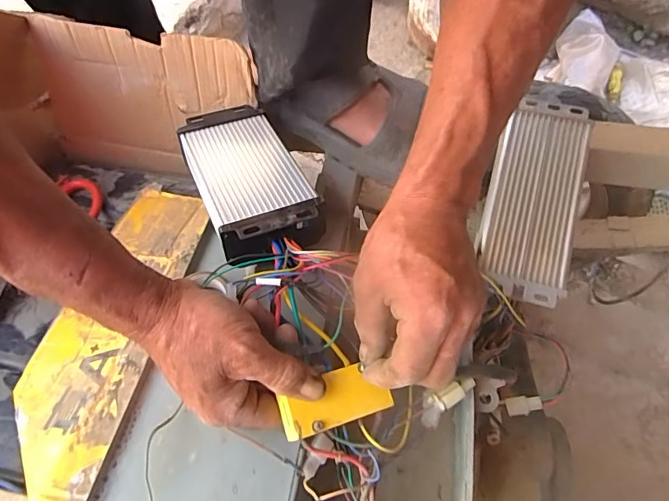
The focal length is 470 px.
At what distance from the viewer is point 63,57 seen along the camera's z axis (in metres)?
0.49

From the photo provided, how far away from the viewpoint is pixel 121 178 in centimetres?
53.2

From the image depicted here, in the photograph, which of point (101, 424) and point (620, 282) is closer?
point (101, 424)

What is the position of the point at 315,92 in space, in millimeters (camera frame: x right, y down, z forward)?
(-18, -152, 454)

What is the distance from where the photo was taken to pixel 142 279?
0.29 metres

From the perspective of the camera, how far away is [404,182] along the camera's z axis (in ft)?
1.01

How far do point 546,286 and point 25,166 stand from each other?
0.40 meters

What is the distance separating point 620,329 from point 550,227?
0.66 m

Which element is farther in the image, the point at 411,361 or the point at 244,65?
the point at 244,65

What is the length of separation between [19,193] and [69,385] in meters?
0.17

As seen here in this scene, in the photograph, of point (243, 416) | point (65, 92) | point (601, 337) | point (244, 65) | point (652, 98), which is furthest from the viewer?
point (652, 98)

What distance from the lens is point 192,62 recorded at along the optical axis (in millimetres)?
462

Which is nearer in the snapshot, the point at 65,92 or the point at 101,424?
the point at 101,424

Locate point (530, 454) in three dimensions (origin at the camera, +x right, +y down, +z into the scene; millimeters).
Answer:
(211, 219, 506)

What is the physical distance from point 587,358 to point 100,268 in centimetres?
92.6

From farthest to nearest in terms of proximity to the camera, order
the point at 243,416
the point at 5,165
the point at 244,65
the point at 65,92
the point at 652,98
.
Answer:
the point at 652,98 → the point at 65,92 → the point at 244,65 → the point at 243,416 → the point at 5,165

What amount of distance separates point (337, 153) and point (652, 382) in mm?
834

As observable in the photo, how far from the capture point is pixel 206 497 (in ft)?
1.03

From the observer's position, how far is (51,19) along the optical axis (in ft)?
1.52

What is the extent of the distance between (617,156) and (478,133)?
0.33 meters

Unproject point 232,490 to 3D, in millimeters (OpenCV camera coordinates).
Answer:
(-69, 163, 319)

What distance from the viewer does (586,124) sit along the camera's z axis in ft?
1.53

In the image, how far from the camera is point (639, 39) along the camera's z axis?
45.09 inches
